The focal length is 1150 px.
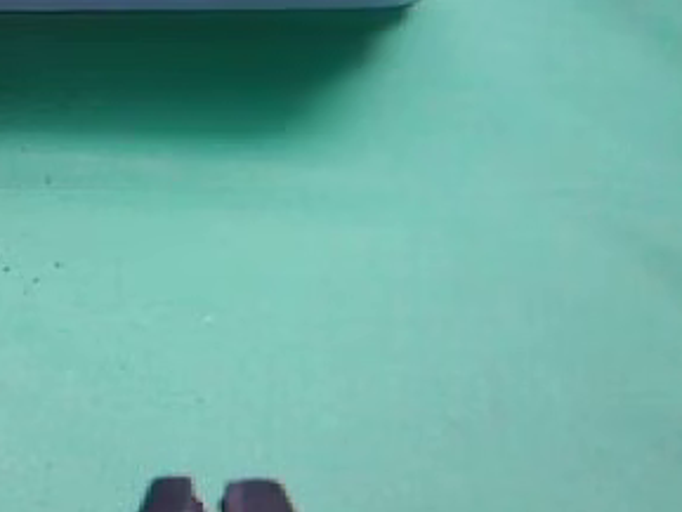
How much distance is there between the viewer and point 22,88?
0.44 meters

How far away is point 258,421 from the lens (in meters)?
0.30

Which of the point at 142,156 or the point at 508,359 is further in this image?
the point at 142,156

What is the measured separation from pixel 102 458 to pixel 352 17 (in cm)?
25.7

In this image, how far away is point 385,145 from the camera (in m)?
0.41

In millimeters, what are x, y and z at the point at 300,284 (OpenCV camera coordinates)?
(-12, 8, 347)

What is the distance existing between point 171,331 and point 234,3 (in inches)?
8.23

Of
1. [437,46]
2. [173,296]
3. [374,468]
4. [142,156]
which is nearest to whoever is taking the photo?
[374,468]

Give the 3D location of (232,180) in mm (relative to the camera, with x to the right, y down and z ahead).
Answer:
(-37, -26, 391)

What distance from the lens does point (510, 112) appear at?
0.43m

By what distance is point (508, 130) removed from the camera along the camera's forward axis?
418 millimetres

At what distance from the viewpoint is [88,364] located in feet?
1.05

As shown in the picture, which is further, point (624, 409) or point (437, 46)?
point (437, 46)

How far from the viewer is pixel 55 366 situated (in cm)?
31.8

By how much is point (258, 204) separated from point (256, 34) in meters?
0.12

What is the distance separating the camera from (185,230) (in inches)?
14.51

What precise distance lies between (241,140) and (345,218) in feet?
0.20

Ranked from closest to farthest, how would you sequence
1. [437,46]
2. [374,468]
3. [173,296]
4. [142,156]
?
1. [374,468]
2. [173,296]
3. [142,156]
4. [437,46]

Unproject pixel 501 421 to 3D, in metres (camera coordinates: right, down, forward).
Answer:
(0.041, 0.042, 0.306)

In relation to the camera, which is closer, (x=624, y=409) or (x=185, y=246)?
(x=624, y=409)

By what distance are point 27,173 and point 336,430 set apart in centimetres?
15.9

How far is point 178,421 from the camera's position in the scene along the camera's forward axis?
303mm

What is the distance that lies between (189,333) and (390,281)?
0.206 feet
